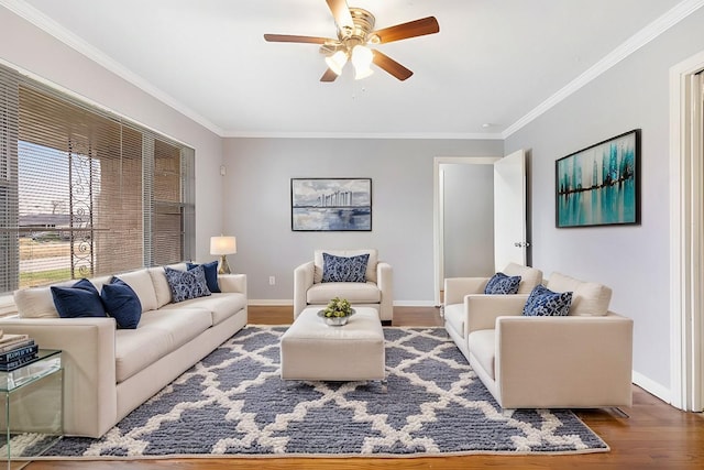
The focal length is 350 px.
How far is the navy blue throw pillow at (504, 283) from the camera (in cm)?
300.7
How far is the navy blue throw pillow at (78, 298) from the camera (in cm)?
218.2
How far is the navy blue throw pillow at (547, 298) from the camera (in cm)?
222.1
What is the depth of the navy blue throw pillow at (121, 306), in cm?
246.1
